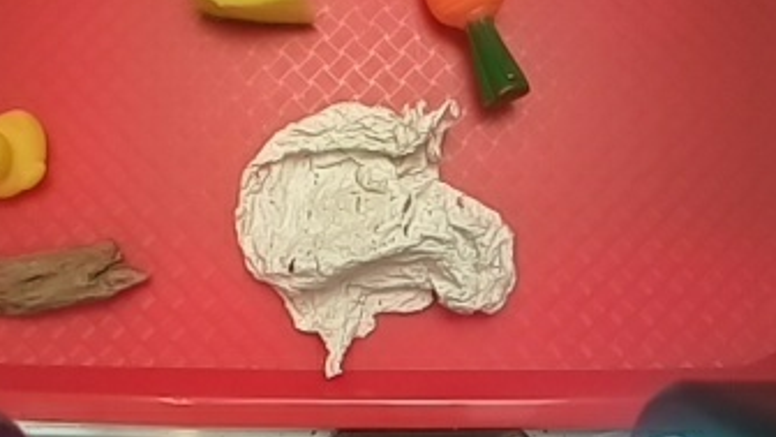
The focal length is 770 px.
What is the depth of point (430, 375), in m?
0.292
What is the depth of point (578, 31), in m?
0.305
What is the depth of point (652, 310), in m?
0.295
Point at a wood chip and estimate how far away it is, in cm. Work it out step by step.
Pixel: (56, 283)
Opposite edges: (55, 251), (65, 308)
Size in the image = √((65 − 55)² + (308 − 251)²) = 58 px
Actual size ≈ 2.2 cm
Distance from the camera = focal length × actual size / size in the image = 770 × 2.2 / 58 = 29.2 cm
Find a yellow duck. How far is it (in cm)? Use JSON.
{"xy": [3, 156], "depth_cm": 29.3}
